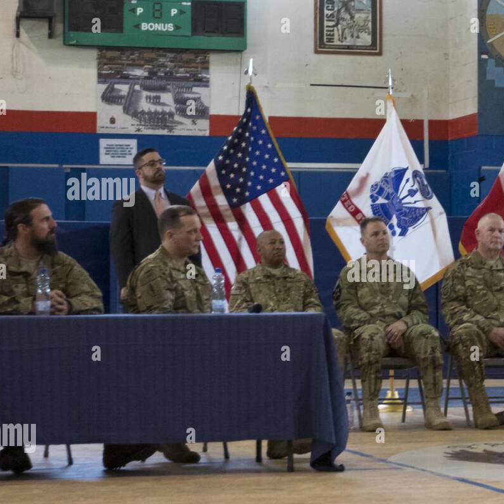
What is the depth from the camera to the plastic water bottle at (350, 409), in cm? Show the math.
Edges: (348, 390), (353, 428)
True size parallel to the image plane ~ 26.3 cm
Size in the image = sqrt((353 - 348)**2 + (428 - 390)**2) = 38 px
Focal length ~ 1110 px
Depth = focal length * true size / size in the image = 1110 * 26.3 / 38 = 768.2 cm
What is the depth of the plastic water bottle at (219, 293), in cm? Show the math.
Edges: (218, 268), (220, 313)
True size parallel to the image plane ~ 23.5 cm
Size in the image = sqrt((220 - 218)**2 + (313 - 268)**2) = 45 px
Depth = focal length * true size / size in the image = 1110 * 23.5 / 45 = 579.7 cm
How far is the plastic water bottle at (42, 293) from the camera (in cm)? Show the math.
Edges: (43, 267), (43, 315)
True size parallel to the image plane ~ 21.7 cm
Size in the image = 315 - 267 = 48 px
Depth = focal length * true size / size in the image = 1110 * 21.7 / 48 = 501.8 cm
